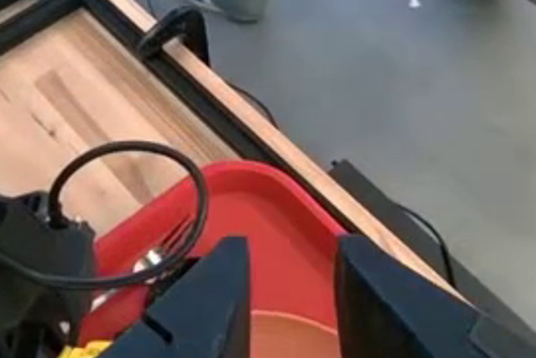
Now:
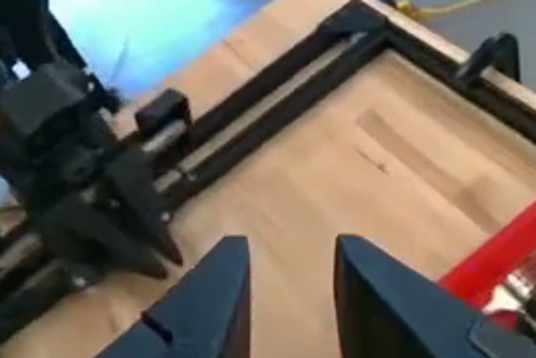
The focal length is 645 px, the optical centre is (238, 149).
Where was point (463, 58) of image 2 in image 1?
[149, 27]
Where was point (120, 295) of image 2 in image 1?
out of view
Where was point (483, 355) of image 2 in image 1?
on the gripper
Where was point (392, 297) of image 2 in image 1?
on the gripper
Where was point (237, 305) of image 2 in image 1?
on the gripper
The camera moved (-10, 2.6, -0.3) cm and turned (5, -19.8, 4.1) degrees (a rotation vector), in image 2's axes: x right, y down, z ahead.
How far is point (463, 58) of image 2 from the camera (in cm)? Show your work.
Same point in image 1: (149, 27)
Lens distortion: small
Corrected for the turn = (149, 27) rotated by (-5, 19.8, -4.1) degrees = (368, 83)
Shift in x = 368 − 463 = -95 px
Pixels from centre = 368 − 238 = 130 px
Depth = (focal length × move right − pixels from centre × move ahead) / shift = (645 × (-10) − 130 × (-0.3)) / (-95) = (-6450 − (-39)) / (-95) = -6411 / (-95) = 67.5 cm
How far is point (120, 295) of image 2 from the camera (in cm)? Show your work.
Same point in image 1: out of view, so can't triangulate
Depth ≈ 65.4 cm
